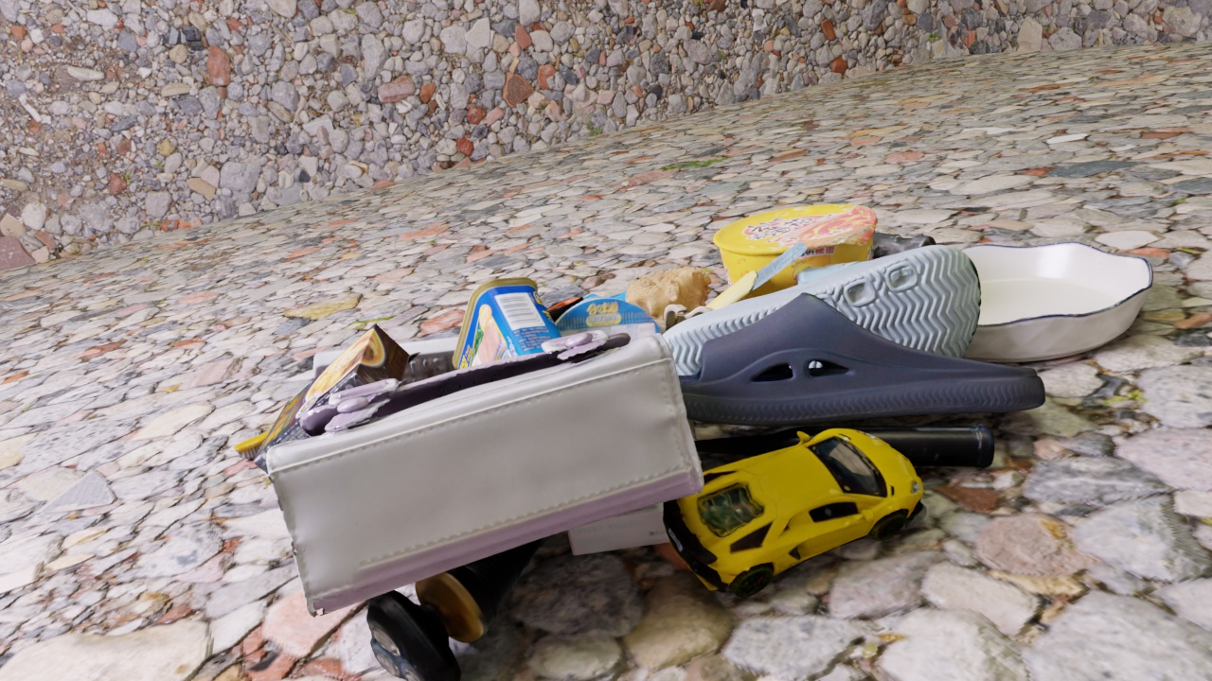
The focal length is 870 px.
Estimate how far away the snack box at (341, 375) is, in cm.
71.3
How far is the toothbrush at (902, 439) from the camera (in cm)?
54.2
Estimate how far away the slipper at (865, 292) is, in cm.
65.5
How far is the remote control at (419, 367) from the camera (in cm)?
79.3
